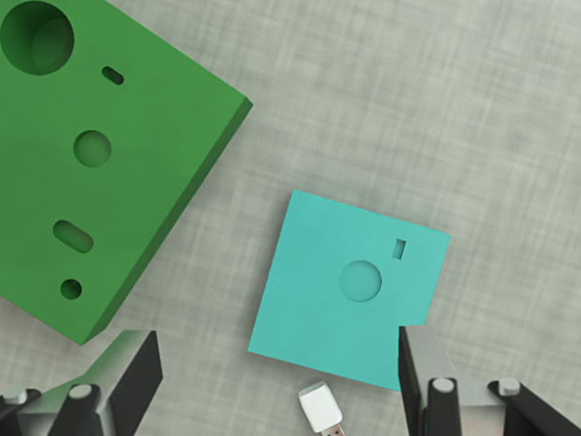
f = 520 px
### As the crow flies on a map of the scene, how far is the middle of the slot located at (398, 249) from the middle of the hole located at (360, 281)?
1 inch.

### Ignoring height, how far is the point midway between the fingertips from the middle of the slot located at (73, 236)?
5 inches.

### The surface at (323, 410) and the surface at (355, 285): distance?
3 inches.

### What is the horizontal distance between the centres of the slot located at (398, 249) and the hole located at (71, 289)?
7 inches.

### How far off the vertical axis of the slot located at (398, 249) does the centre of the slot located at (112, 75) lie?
7 inches.

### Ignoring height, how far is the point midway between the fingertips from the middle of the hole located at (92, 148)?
5 inches.

